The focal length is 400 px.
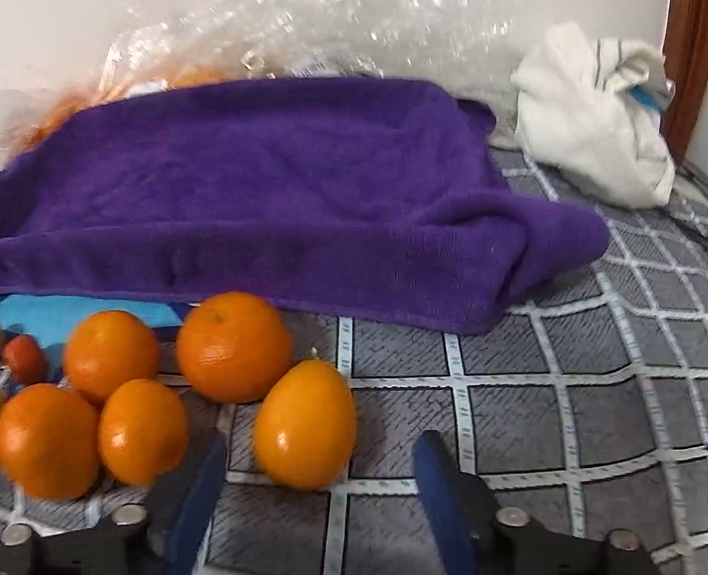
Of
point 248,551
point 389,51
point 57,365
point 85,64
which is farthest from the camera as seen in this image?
point 85,64

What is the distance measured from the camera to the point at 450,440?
0.127 metres

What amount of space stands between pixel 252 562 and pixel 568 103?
12.15 inches

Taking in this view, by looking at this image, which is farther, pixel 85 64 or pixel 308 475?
pixel 85 64

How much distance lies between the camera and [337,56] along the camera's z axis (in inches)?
12.49

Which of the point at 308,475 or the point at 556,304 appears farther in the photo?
the point at 556,304

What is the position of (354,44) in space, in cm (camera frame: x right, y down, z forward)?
(0.6, -23.7, 34.0)

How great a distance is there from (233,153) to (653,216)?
0.314 metres

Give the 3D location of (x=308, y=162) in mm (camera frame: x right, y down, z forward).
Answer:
(-28, -81, 249)

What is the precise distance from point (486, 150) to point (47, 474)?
0.843 ft

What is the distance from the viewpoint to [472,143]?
21.2 centimetres

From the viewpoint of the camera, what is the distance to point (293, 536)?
0.342ft

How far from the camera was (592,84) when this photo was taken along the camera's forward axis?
0.222 m

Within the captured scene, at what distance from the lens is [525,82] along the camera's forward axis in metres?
0.284

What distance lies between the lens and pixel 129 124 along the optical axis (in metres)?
0.296

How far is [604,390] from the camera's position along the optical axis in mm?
138

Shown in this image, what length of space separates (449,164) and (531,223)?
3.04 inches

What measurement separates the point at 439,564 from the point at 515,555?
0.170ft

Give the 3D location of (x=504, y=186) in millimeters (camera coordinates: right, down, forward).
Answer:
(85, -58, 213)

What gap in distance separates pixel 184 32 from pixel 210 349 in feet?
1.278

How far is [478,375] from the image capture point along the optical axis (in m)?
0.146

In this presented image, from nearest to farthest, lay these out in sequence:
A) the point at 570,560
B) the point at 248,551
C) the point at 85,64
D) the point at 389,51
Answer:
the point at 570,560 → the point at 248,551 → the point at 389,51 → the point at 85,64

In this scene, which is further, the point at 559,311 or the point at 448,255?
the point at 559,311
